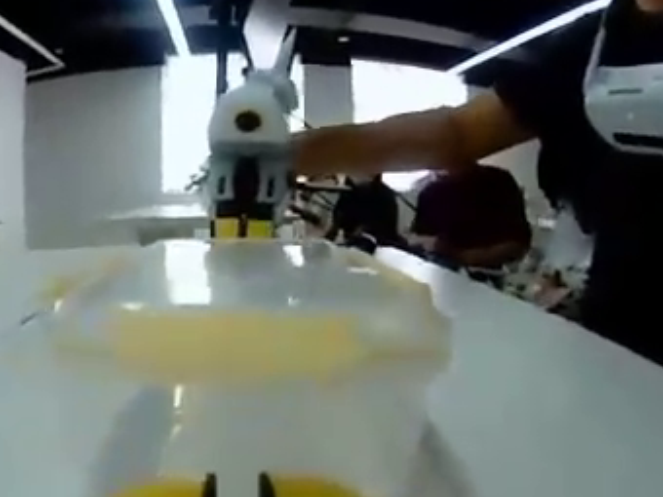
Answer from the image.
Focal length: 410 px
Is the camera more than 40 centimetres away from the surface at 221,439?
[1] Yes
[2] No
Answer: [2]
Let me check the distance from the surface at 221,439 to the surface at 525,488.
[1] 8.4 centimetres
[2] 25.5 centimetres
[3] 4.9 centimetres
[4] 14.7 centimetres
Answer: [4]
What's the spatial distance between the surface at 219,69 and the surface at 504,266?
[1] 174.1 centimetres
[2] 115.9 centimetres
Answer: [2]
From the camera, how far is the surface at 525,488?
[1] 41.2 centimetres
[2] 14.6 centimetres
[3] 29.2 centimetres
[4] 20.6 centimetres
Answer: [2]
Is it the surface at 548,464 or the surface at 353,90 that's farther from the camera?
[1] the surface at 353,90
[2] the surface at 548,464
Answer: [1]
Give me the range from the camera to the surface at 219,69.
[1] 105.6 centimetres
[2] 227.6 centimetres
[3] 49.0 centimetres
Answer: [1]
